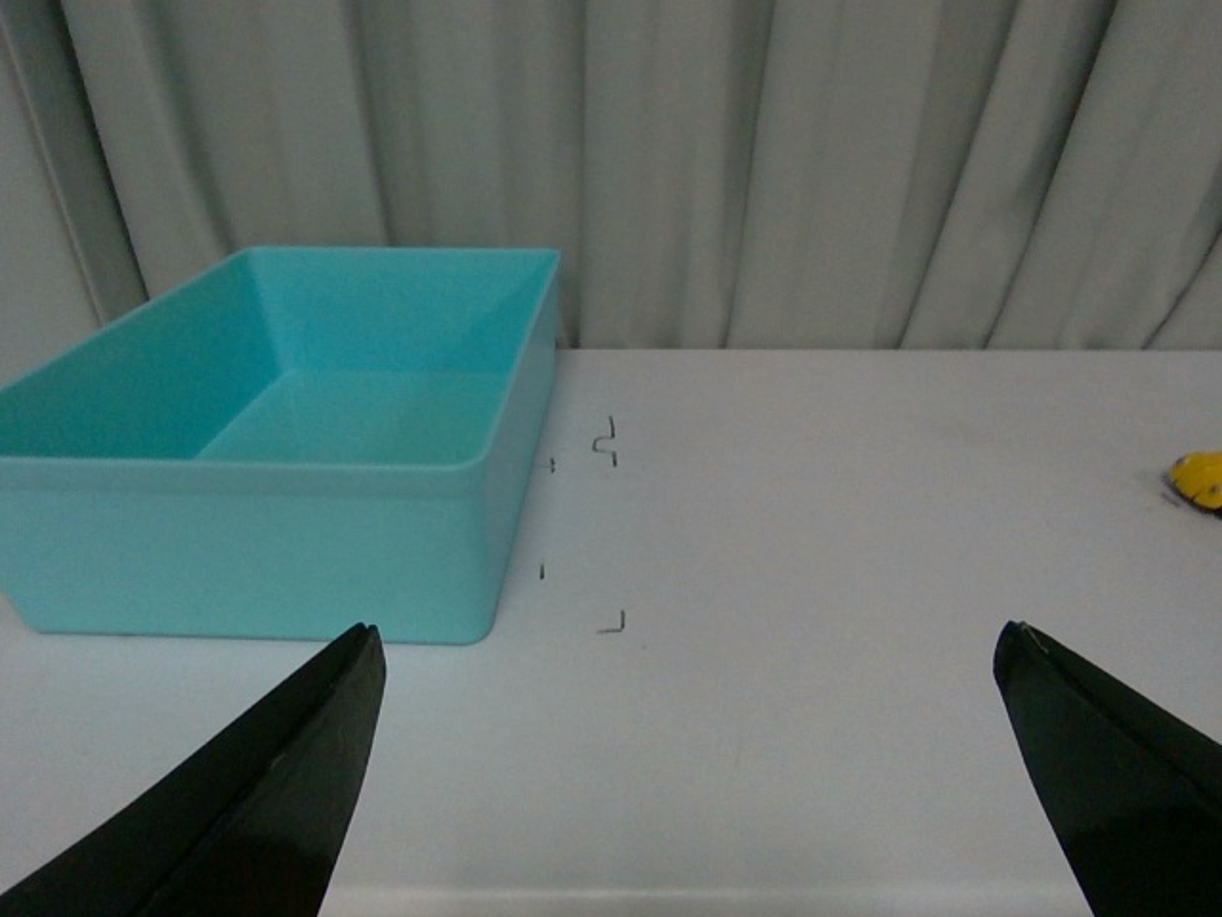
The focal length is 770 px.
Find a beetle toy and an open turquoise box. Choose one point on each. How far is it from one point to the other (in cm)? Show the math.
Beetle toy: pixel (1200, 480), depth ≈ 47.4 cm
Open turquoise box: pixel (287, 432), depth ≈ 54.2 cm
Difference in the image plane ≈ 60.2 cm
Depth difference = 54.2 - 47.4 = 6.8 cm
Straight-line distance = sqrt(difference in the image plane^2 + depth difference^2) = sqrt(60.2^2 + 6.8^2) = 60.6 cm
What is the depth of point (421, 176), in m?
0.562
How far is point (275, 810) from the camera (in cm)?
7.3
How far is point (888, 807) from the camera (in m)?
0.306
